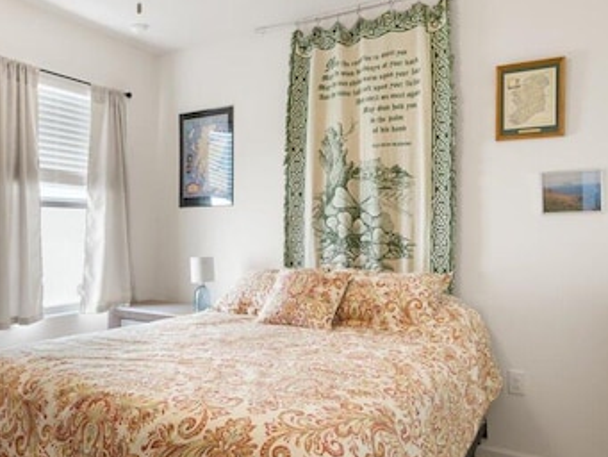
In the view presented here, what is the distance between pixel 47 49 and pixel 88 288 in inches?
63.5

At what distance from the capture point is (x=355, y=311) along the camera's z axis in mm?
2742

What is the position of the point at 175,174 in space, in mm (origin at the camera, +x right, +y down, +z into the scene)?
(-1020, -424, 3964)

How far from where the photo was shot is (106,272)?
11.5 ft

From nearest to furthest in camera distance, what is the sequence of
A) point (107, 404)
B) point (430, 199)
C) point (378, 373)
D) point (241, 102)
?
point (107, 404)
point (378, 373)
point (430, 199)
point (241, 102)

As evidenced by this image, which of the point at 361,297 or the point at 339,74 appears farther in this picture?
the point at 339,74

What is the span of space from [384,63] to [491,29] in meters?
0.58

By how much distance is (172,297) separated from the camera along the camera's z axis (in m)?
4.01

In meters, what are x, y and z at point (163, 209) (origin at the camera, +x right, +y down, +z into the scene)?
(-1.14, -0.15, 4.04)

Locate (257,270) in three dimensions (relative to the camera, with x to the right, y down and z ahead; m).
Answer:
(-0.32, 0.28, 3.39)

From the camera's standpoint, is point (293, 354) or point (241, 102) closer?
point (293, 354)

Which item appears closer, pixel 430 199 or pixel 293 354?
pixel 293 354

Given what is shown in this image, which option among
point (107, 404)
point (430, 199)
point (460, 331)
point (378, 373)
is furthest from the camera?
point (430, 199)

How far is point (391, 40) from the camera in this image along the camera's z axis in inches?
123

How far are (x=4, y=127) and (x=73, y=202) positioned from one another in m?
0.72

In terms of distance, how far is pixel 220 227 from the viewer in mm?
3743

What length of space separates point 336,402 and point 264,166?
2.35 m

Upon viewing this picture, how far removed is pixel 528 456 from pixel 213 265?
217cm

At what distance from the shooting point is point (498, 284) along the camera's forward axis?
291cm

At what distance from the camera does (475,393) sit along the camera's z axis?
2.29 m

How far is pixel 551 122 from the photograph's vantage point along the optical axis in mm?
2774

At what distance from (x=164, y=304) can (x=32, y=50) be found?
6.42 ft

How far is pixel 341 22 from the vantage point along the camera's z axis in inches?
131
